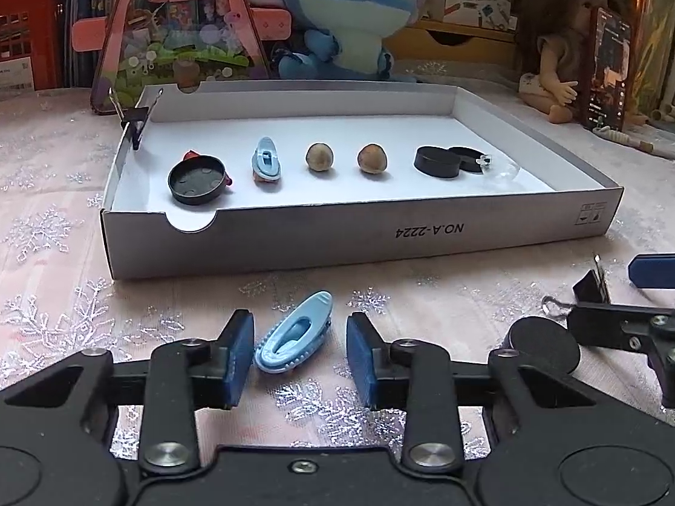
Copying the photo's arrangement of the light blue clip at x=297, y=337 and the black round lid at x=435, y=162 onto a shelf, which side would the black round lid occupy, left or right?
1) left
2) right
2) right
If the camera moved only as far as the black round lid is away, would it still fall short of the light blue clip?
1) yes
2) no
2) no
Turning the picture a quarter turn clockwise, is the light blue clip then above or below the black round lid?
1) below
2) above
2) above
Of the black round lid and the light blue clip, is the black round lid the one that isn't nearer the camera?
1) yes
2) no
1) yes
